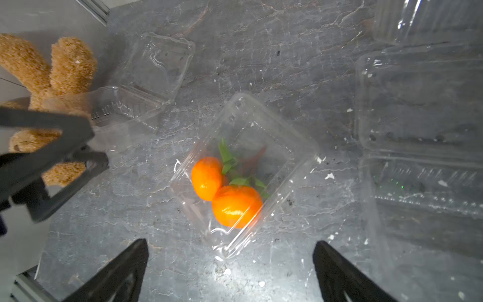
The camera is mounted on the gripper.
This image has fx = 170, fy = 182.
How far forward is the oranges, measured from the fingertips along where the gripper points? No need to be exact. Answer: 9 cm
